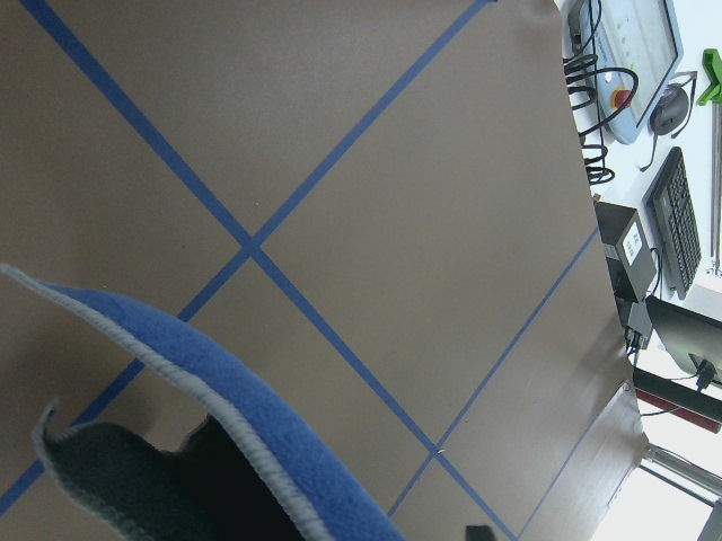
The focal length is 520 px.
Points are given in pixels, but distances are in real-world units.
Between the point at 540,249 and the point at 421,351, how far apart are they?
227mm

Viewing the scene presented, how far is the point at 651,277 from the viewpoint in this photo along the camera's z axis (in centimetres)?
107.0

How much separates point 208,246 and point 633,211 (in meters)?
0.821

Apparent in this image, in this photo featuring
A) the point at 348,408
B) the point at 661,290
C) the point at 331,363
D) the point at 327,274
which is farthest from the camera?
the point at 661,290

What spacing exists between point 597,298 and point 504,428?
0.860 feet

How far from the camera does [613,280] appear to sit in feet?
3.348

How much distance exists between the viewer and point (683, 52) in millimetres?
951

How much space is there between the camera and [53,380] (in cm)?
33.2

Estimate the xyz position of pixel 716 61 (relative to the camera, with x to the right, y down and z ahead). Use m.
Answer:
(0.749, -0.448, 1.098)

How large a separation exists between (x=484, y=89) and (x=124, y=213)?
0.357 m

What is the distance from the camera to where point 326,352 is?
1.576 feet

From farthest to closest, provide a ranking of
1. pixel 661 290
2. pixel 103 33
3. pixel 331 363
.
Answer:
pixel 661 290, pixel 331 363, pixel 103 33

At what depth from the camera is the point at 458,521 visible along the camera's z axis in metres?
0.747

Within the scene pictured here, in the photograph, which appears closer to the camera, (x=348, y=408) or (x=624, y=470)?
(x=348, y=408)

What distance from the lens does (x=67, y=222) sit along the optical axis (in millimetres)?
311

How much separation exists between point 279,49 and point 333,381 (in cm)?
29.3

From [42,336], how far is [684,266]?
1.411 meters

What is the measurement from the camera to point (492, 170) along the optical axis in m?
0.563

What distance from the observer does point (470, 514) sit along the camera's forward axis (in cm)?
76.8

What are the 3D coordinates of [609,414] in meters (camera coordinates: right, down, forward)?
(0.489, 0.277, 1.032)

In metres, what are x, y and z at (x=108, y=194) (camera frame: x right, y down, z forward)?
(-0.155, -0.049, 0.321)

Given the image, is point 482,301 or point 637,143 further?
point 637,143
